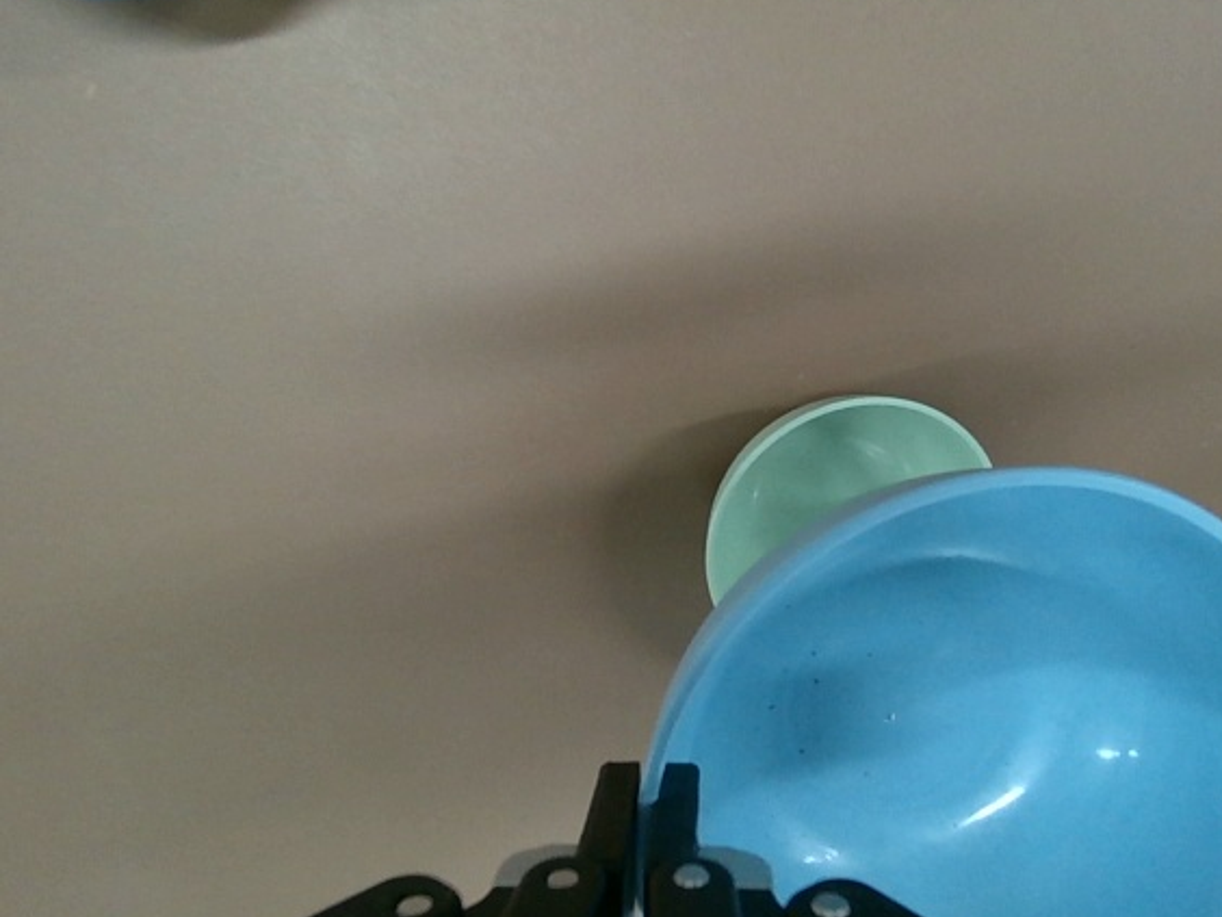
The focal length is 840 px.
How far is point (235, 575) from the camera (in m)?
0.376
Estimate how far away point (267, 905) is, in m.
0.441
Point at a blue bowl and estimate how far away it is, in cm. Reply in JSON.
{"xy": [1019, 699], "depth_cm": 17.8}
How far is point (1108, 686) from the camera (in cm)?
17.2
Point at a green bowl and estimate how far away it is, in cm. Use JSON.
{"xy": [839, 449], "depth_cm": 38.2}
